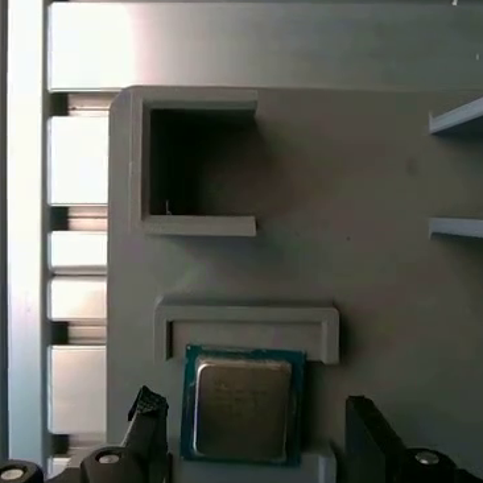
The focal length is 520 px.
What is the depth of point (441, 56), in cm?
18.1
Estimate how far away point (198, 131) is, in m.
0.173
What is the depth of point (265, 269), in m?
0.176
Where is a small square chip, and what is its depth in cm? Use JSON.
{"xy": [243, 391], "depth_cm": 16.1}
